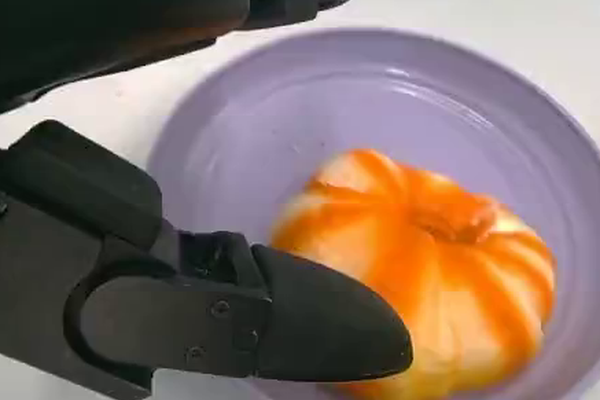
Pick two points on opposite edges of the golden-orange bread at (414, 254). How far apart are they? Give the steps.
Actual size: about 9.9 cm
Edge pixels: (367, 150), (475, 388)
Size in pixels = sqrt((475 - 367)^2 + (388 - 150)^2) = 261 px
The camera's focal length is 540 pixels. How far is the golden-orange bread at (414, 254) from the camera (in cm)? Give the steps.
Depth = focal length * actual size / size in pixels = 540 * 9.9 / 261 = 20.5 cm
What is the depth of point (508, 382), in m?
0.20
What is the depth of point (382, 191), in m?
0.22
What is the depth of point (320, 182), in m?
0.22
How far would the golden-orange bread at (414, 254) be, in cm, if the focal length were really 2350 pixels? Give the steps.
Depth = focal length * actual size / size in pixels = 2350 * 9.9 / 261 = 89.1 cm
